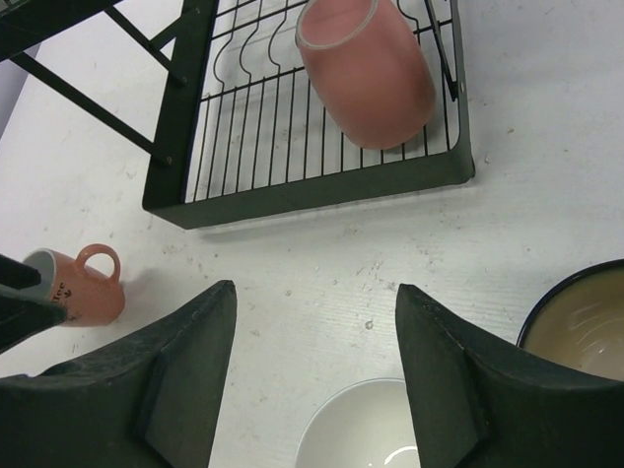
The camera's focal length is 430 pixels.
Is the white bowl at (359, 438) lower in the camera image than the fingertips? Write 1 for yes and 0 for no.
1

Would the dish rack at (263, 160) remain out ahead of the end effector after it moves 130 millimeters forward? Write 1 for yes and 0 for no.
1

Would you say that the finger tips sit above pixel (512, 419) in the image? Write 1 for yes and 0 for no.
1

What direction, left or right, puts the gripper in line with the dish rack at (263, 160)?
Left

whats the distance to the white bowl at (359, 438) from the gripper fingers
164 millimeters

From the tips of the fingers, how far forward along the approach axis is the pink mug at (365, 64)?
174 millimeters

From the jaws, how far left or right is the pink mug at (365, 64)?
Right: 30 millimeters

